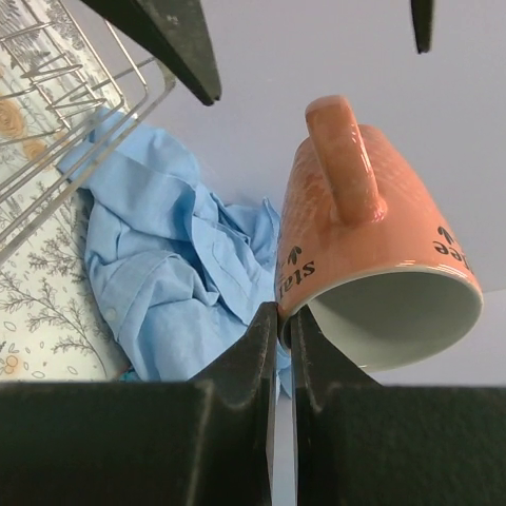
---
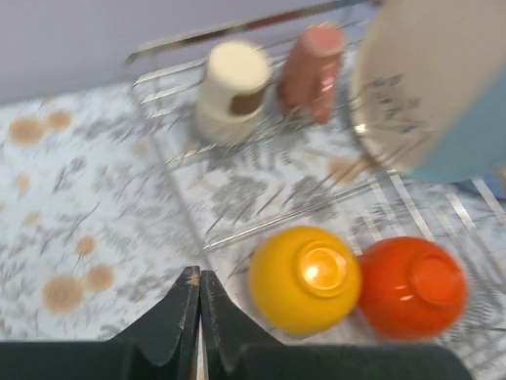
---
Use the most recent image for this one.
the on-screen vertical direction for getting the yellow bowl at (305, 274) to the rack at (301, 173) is up
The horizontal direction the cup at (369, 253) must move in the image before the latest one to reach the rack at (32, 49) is left.
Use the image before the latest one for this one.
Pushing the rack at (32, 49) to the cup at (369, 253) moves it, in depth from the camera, closer
